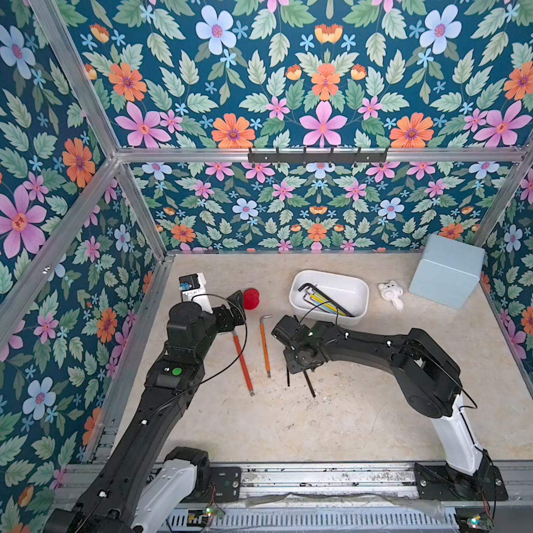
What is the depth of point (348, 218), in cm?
115.5
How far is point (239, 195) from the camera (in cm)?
107.9
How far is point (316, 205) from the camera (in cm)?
111.5
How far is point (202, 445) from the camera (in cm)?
81.8
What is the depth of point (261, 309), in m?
1.07
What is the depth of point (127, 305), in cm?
106.7
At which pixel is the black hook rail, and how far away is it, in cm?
(276, 157), 93.9 cm
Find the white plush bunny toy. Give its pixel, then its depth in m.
(391, 292), 1.063 m
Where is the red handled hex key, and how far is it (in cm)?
(242, 357), 95.4 cm
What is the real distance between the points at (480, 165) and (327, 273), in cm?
57.2
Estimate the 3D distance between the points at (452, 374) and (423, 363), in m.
0.05
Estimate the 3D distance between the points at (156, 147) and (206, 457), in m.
0.83
